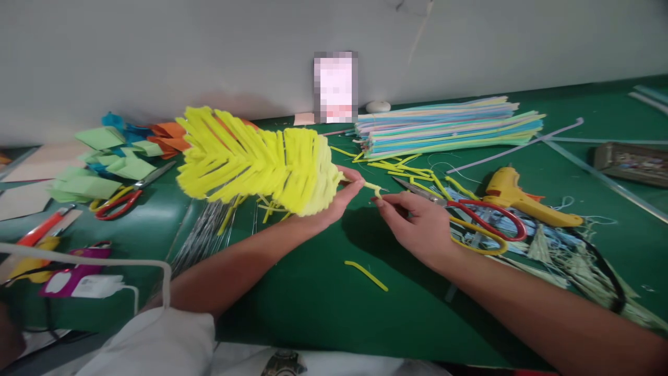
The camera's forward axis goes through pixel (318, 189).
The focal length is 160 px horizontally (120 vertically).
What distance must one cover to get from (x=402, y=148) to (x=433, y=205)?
0.190m

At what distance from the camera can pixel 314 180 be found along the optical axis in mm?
193

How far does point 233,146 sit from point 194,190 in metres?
0.064

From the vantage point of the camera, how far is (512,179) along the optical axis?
0.883 feet

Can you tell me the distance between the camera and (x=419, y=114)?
1.118 feet

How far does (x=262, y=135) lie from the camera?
0.172 m

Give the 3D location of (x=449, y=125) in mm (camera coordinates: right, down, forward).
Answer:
(250, -163, 312)

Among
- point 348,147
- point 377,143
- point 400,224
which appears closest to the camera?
point 400,224

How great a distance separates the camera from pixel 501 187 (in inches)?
10.43

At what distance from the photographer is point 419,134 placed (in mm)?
314

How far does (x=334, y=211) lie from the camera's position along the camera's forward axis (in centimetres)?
21.0

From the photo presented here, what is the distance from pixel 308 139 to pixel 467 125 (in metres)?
0.324

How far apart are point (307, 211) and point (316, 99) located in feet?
1.163

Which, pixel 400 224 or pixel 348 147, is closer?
pixel 400 224

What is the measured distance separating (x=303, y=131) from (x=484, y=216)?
326 millimetres

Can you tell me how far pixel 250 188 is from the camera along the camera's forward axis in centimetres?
16.0

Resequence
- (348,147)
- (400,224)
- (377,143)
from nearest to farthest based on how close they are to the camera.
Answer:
1. (400,224)
2. (377,143)
3. (348,147)

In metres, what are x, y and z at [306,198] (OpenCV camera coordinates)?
(-0.013, 0.012, 0.186)

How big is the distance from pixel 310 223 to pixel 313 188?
0.211 ft

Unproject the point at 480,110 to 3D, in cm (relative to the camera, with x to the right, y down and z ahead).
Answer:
(32.3, -21.0, 32.6)

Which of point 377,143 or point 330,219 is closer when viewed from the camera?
point 330,219

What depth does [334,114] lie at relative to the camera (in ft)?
1.510
